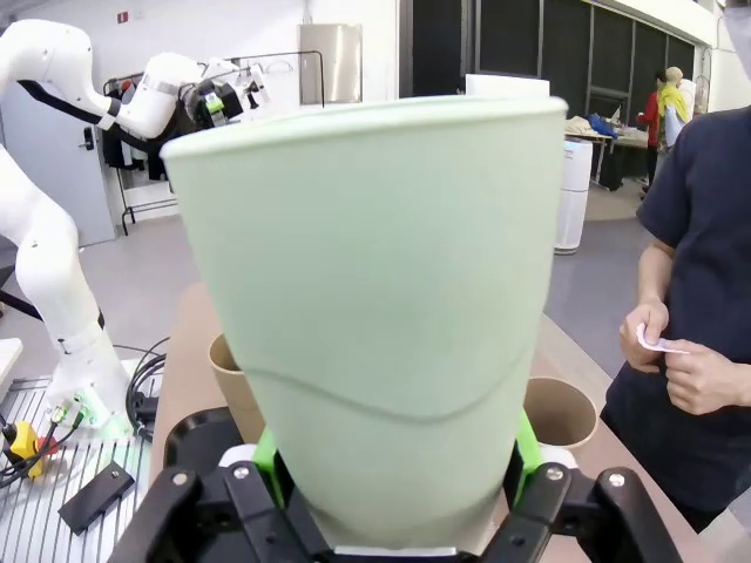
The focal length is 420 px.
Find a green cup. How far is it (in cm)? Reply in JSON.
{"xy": [376, 305], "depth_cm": 6.4}
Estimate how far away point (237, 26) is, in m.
3.261
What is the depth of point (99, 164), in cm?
307.9
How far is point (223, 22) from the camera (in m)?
3.209
